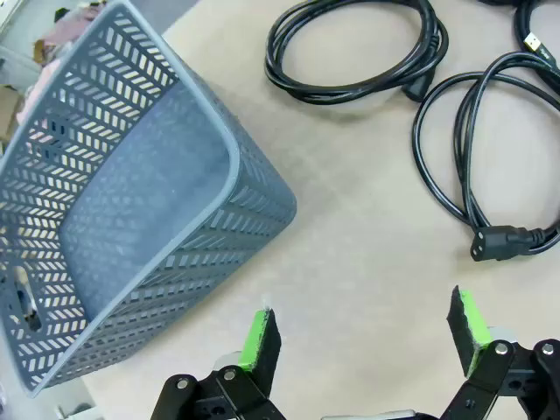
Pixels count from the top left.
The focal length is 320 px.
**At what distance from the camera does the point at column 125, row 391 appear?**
295 mm.

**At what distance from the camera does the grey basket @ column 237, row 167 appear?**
131 mm.

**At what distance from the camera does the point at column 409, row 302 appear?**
218 mm.

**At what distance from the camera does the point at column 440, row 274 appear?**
213 mm.

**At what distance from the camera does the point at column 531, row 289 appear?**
186 mm.

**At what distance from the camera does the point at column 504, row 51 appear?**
208 mm.

